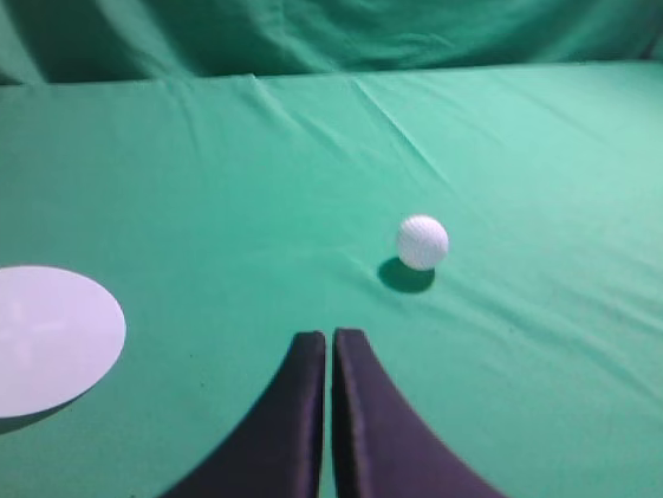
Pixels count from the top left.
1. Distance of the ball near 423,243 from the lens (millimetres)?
418
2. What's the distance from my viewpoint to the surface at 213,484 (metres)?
0.068
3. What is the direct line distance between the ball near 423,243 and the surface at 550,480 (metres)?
0.169
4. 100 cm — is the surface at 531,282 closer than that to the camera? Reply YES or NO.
YES
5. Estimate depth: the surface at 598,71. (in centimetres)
86.4
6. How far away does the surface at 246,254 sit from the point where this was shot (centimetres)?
44.2
